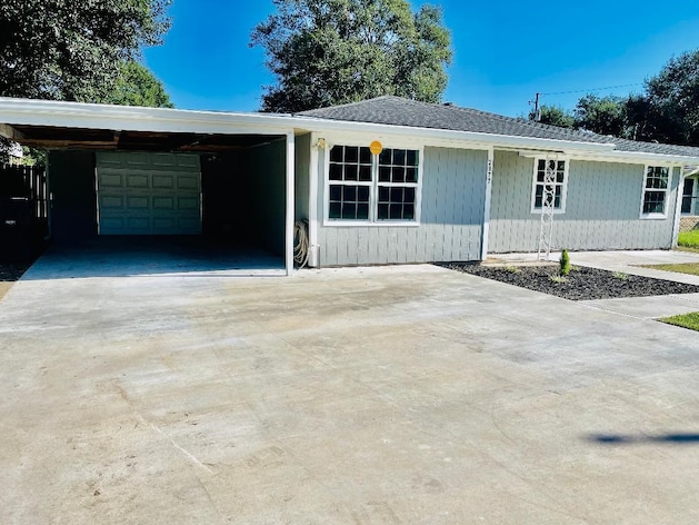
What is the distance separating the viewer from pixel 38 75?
1268 centimetres

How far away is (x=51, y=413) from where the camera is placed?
3145 mm

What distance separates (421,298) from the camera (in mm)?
6799

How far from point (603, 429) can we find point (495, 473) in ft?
3.22

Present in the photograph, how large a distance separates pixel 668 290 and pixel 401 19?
21.0 m

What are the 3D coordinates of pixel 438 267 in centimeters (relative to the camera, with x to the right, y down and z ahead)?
(168, 9, 954)

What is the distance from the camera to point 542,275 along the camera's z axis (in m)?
8.83

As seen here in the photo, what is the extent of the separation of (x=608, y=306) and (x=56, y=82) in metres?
13.5

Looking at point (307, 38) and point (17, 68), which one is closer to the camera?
point (17, 68)

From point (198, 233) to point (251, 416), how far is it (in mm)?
11684

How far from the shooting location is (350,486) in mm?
2438

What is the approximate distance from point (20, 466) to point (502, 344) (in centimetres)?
390

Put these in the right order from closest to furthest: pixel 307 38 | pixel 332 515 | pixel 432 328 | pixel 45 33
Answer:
pixel 332 515 < pixel 432 328 < pixel 45 33 < pixel 307 38

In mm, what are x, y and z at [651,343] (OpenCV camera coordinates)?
(2992, 797, 5007)

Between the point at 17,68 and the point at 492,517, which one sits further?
the point at 17,68

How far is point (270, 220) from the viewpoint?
10.8 meters

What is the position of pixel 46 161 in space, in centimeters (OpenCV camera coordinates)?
(-732, -243, 1225)

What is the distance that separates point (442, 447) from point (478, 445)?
0.70 feet

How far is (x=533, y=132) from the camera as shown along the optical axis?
34.0ft

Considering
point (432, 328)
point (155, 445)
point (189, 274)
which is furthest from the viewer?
point (189, 274)

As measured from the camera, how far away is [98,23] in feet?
41.2

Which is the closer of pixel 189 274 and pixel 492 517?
pixel 492 517

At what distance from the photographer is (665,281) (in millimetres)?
8499
